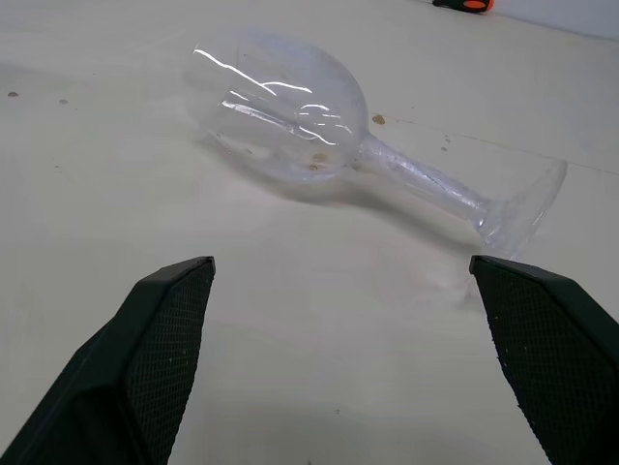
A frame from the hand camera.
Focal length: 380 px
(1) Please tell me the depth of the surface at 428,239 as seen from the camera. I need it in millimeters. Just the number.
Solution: 217
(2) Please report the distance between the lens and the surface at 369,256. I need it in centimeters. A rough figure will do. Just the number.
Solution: 20
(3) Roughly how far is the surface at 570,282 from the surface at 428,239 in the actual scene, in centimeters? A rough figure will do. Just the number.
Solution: 14
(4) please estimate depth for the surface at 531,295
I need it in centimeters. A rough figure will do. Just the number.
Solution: 8
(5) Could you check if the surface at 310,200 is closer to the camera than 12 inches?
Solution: yes
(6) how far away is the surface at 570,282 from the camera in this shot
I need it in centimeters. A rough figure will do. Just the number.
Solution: 7
